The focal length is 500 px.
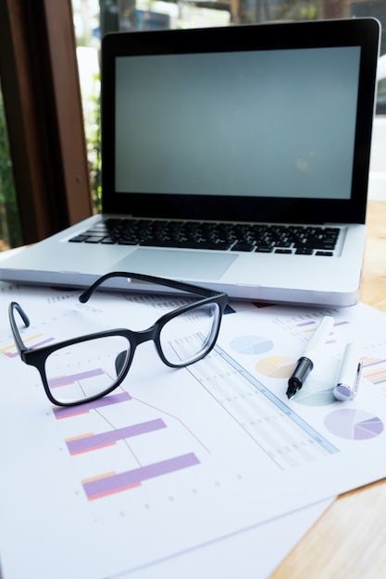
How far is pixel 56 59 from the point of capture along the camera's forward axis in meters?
1.07

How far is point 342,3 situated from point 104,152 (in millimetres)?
511

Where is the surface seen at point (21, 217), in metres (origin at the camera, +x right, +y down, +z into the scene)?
(-0.42, -0.17, 1.22)

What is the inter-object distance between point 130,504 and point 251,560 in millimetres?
74

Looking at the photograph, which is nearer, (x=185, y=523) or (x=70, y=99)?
(x=185, y=523)

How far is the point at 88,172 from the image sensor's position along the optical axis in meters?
1.21

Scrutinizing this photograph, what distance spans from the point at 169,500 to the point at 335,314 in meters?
0.30

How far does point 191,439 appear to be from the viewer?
33 centimetres

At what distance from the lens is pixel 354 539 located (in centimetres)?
26

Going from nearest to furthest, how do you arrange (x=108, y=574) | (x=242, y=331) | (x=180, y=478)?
(x=108, y=574), (x=180, y=478), (x=242, y=331)

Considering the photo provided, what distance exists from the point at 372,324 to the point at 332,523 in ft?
0.87

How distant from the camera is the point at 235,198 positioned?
0.76 m

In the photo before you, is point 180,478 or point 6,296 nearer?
point 180,478

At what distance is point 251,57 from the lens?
2.41ft

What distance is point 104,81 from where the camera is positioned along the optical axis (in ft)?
2.60

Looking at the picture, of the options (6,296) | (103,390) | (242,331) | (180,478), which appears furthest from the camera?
(6,296)

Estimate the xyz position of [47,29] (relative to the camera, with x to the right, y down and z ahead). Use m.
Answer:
(-0.30, -0.54, 1.04)

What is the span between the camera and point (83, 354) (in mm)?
449

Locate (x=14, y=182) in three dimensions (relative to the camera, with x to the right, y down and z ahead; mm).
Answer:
(-422, -252, 1185)

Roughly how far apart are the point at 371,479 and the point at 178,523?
0.38ft

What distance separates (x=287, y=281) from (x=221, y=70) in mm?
388

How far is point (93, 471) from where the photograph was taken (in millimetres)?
306

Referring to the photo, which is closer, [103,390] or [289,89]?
[103,390]
